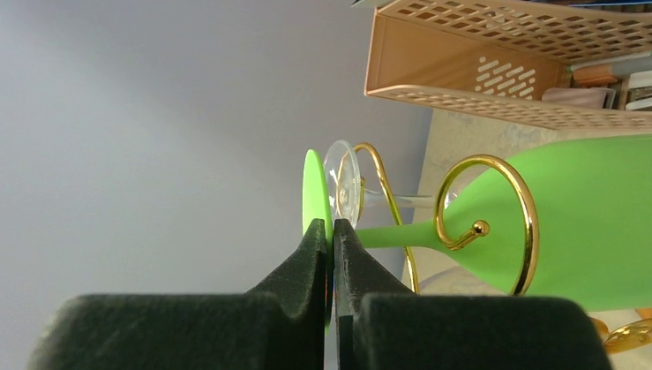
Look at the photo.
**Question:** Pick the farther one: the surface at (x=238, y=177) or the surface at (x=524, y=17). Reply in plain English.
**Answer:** The farther one is the surface at (x=238, y=177).

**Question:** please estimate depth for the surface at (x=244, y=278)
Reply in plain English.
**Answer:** I'd say 73.6 centimetres.

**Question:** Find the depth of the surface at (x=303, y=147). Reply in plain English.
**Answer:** Around 71.7 centimetres.

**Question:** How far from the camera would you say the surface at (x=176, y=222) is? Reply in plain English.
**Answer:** 67.5 centimetres from the camera.

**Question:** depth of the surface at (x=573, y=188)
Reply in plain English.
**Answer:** Around 15.0 centimetres.

